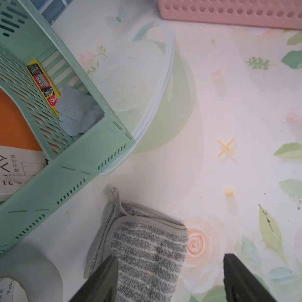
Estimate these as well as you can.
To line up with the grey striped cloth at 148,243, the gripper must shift left.
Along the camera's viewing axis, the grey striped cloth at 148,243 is 238 mm out.
